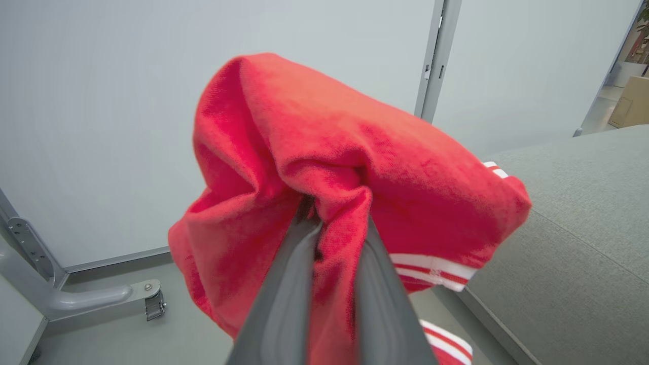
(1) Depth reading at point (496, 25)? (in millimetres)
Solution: 677 millimeters
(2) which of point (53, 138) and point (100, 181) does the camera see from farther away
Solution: point (100, 181)
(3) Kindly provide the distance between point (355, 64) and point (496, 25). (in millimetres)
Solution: 450 millimeters
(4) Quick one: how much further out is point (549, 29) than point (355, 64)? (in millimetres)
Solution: 173 millimeters
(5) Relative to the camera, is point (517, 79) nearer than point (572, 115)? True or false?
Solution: true
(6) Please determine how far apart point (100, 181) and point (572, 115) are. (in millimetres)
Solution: 1658 millimeters
